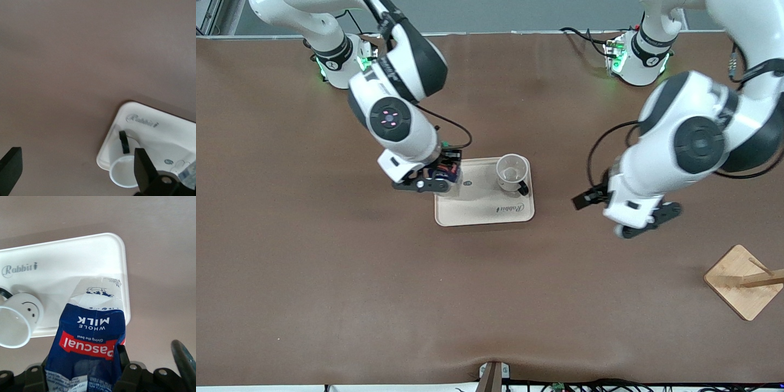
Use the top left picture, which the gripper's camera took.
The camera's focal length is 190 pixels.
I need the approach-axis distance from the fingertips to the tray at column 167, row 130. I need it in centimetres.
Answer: The tray at column 167, row 130: 33.4 cm.
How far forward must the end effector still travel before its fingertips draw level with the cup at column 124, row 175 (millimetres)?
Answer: 272 mm from the fingertips.
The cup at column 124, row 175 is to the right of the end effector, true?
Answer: Yes
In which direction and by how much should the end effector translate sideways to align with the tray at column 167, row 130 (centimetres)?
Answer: 21.5 cm right, roughly.
